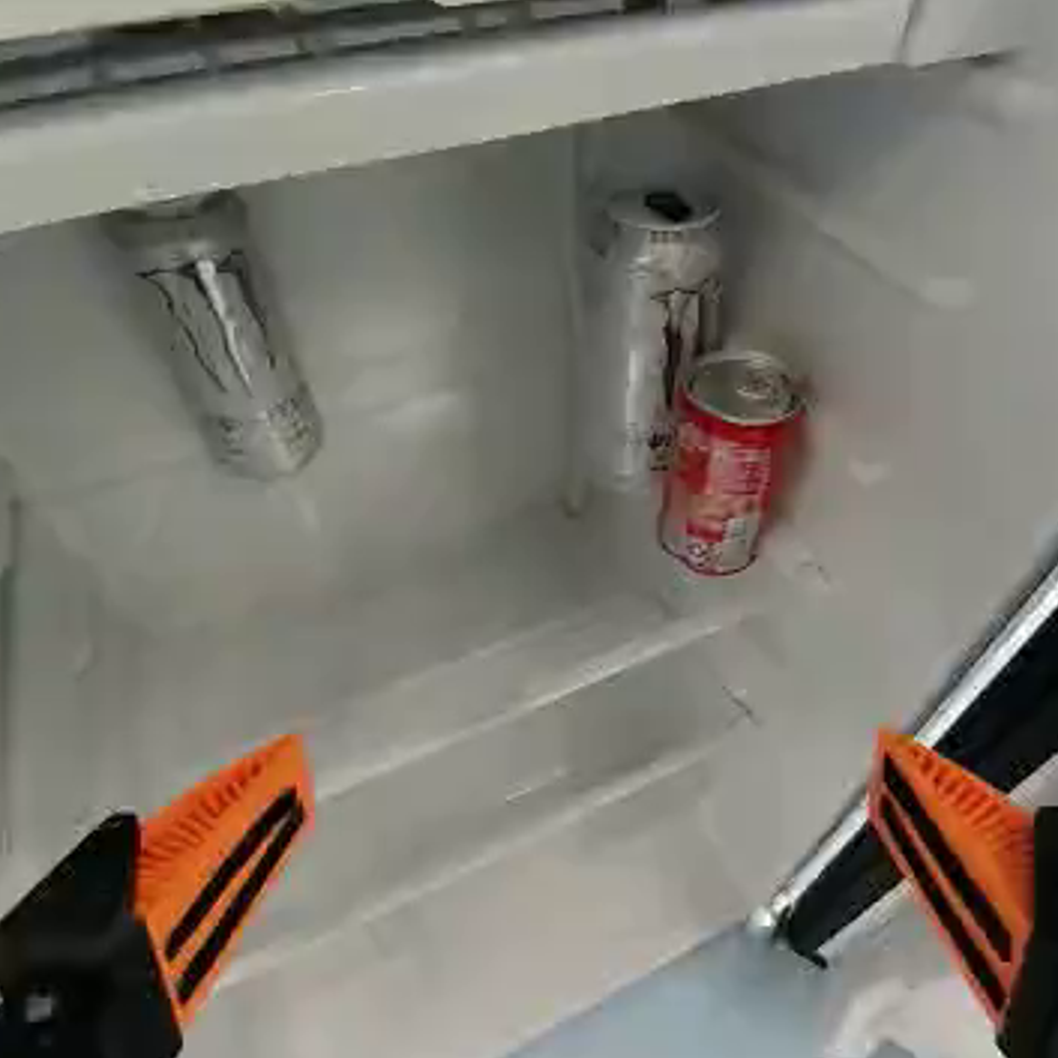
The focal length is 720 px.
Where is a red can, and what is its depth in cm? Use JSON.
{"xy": [729, 460], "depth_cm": 31.5}
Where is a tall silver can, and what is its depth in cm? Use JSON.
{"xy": [654, 331], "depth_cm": 33.0}
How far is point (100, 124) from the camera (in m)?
0.127
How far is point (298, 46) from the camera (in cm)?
13.7
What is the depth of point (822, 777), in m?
0.471
